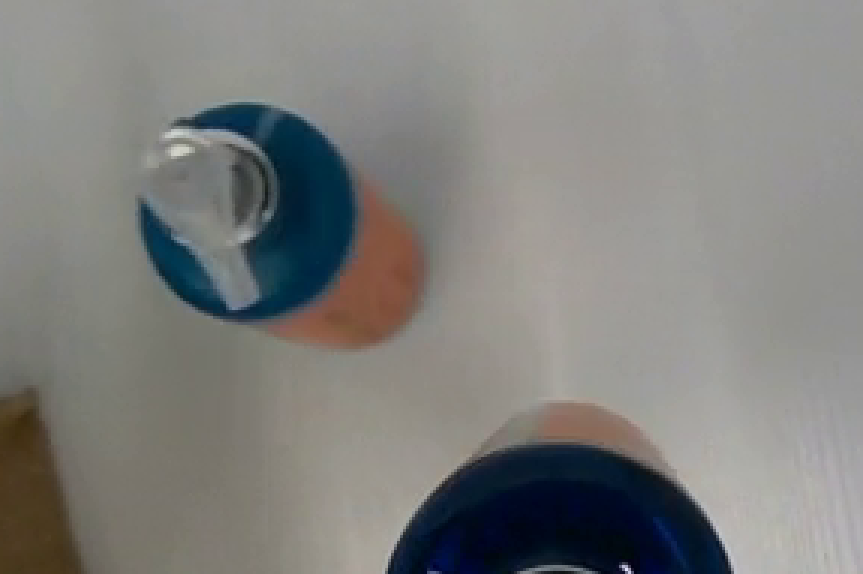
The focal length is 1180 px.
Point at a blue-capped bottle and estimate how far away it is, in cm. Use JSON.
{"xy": [263, 226], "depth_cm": 27.6}
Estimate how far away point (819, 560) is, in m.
0.44
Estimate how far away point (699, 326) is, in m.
0.43
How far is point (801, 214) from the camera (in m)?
0.43
